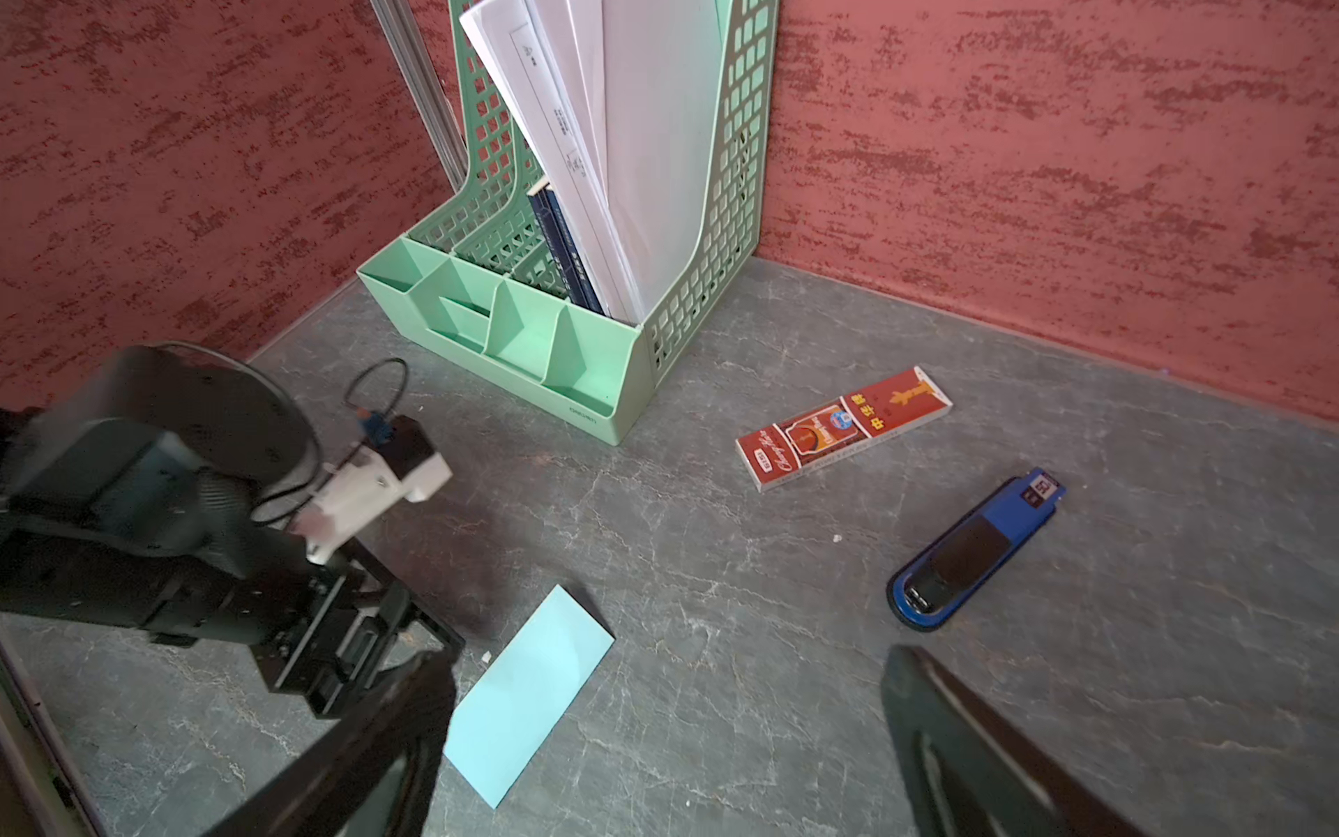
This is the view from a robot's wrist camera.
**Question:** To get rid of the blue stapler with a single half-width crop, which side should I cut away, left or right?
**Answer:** right

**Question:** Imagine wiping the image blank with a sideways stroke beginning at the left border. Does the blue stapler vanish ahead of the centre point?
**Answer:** no

